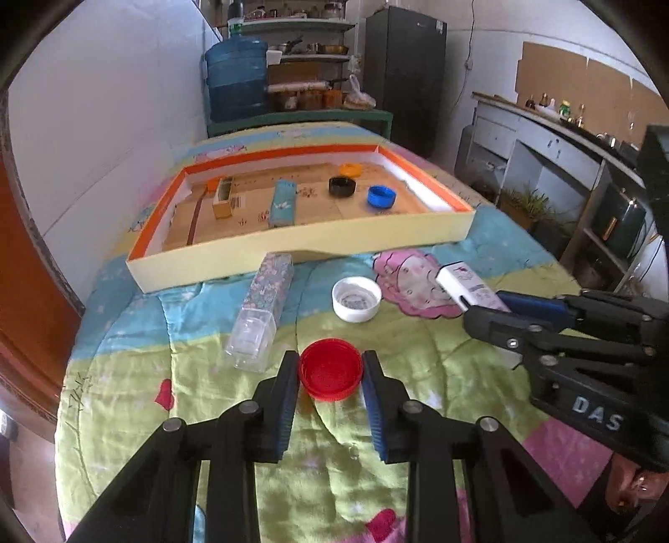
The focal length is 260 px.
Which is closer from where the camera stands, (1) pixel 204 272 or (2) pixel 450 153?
(1) pixel 204 272

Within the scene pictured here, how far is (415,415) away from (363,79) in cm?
241.0

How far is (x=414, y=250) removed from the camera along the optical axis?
205mm

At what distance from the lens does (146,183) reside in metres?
0.315

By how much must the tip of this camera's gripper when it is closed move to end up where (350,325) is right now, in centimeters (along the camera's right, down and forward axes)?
(1.2, -1.3, 2.6)

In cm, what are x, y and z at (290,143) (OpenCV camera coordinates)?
(-8.8, -31.1, 47.5)

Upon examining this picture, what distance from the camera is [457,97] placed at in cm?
157.1

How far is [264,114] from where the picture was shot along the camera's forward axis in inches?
34.03

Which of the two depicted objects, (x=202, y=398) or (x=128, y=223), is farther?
(x=128, y=223)

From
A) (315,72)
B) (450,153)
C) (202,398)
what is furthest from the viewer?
(450,153)

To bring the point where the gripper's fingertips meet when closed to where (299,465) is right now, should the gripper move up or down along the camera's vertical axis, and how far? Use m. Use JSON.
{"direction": "down", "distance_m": 0.046}

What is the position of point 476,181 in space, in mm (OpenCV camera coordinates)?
(924, -700, 1340)

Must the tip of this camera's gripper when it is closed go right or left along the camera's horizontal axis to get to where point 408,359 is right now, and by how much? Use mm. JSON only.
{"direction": "right", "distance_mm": 44}

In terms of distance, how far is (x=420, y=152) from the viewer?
2014 mm

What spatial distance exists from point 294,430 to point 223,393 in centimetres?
4.4

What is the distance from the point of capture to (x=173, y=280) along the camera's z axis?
0.551 ft

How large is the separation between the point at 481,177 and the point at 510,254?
4.846 ft

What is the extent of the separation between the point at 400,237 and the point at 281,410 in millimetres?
166

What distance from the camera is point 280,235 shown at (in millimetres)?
171

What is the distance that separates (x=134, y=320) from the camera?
149 mm

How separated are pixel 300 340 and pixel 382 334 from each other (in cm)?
5.0

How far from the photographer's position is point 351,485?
9.2cm

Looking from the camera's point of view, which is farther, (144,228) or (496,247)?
(496,247)

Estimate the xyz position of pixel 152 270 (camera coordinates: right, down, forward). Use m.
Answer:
(-0.133, -0.015, 0.155)

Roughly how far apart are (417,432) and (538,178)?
1.722m

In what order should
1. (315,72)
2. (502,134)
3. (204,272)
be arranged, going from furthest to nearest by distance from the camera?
1. (502,134)
2. (315,72)
3. (204,272)

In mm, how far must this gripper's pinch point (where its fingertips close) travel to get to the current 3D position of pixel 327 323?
31
